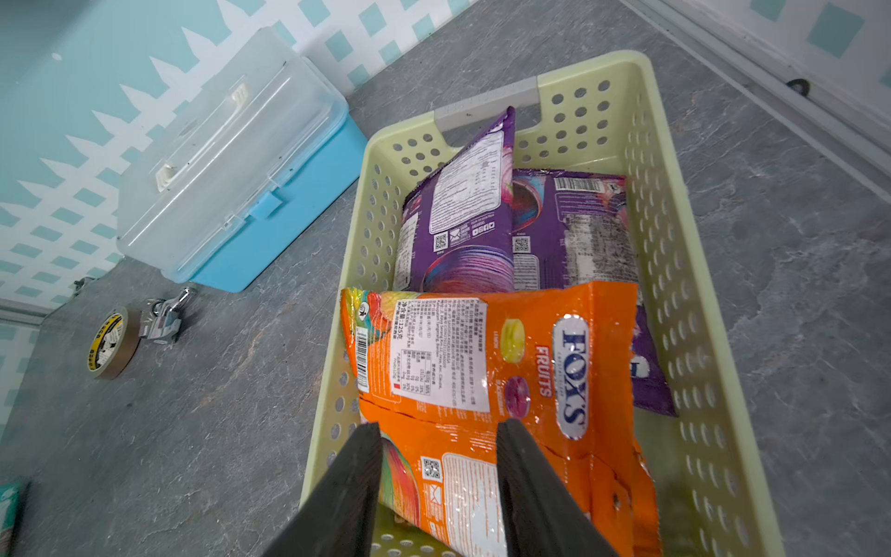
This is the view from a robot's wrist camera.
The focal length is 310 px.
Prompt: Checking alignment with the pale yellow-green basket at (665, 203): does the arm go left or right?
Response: Right

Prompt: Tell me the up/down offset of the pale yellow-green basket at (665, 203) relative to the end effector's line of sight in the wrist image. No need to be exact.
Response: Up: 42 mm

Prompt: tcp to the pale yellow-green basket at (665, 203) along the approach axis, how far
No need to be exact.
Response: 105 mm

